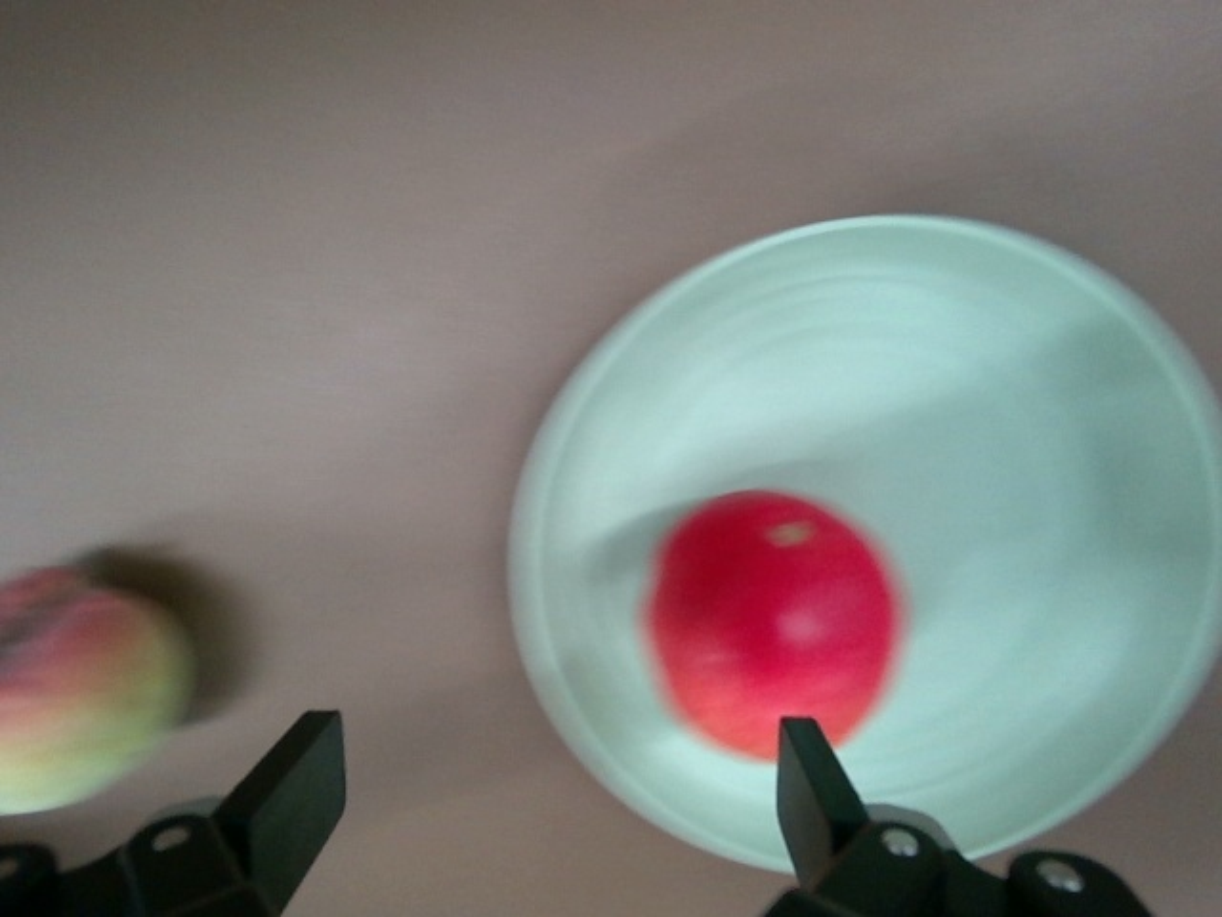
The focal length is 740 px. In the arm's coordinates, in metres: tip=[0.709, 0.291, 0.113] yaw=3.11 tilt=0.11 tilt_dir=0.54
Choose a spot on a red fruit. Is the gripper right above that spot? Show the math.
Red fruit: at (774, 602)
Going straight down, the gripper lands at: (608, 580)
Offset right in the image ~ 0.053 m
Offset up in the image ~ 0.008 m, after correcting for the viewing angle (in raw pixels, the point is below the landing spot)
Image right, in the arm's axes = (cos(yaw), sin(yaw)) = (cos(3.11), sin(3.11)) = (-1.000, 0.032)
Image up, in the arm's axes = (-sin(yaw), cos(yaw)) = (-0.032, -1.000)
Move = offset right * image right + offset up * image up = 0.053 * (-1.000, 0.032) + 0.008 * (-0.032, -1.000) = (-0.053, -0.006) m
Goal = tip + move = (0.709, 0.291) + (-0.053, -0.006) = (0.656, 0.285) m
Distance to move = sqrt((-0.053)**2 + (-0.006)**2) = 0.053 m
Lined up (within 0.02 m)? 0.053 >= 0.02, so no
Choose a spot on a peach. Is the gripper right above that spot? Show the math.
Peach: at (96, 660)
Going straight down, the gripper lands at: (608, 580)
Offset right in the image ~ -0.161 m
Offset up in the image ~ -0.015 m
Image right, in the arm's axes = (cos(yaw), sin(yaw)) = (cos(3.11), sin(3.11)) = (-1.000, 0.032)
Image up, in the arm's axes = (-sin(yaw), cos(yaw)) = (-0.032, -1.000)
Move = offset right * image right + offset up * image up = -0.161 * (-1.000, 0.032) + (-0.015) * (-0.032, -1.000) = (0.161, 0.010) m
Goal = tip + move = (0.709, 0.291) + (0.161, 0.010) = (0.870, 0.301) m
Distance to move = sqrt(0.161**2 + 0.010**2) = 0.161 m
Lined up (within 0.02 m)? 0.161 >= 0.02, so no
